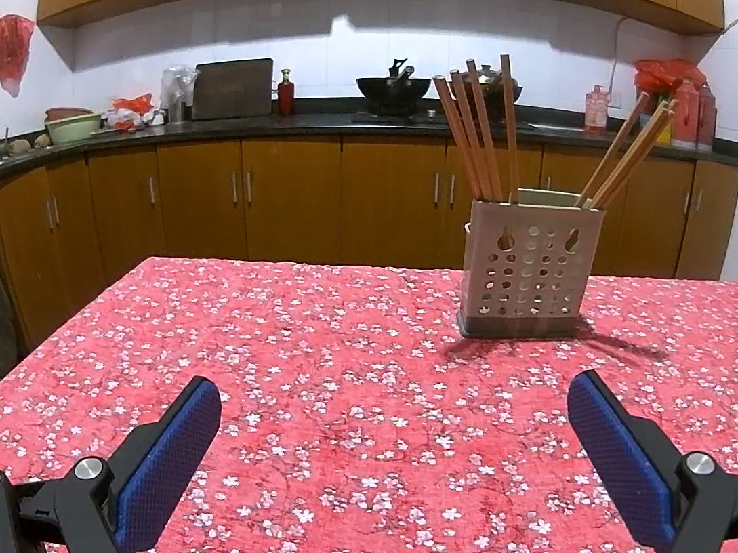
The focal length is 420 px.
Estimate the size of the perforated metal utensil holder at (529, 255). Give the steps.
Physical span: about 15.7 cm
Edges: (525, 338), (537, 190)
Span in the image = sqrt((537 - 525)^2 + (338 - 190)^2) = 148 px
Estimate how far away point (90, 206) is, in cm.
146.6
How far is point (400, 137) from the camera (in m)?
1.47
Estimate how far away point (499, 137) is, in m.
1.49
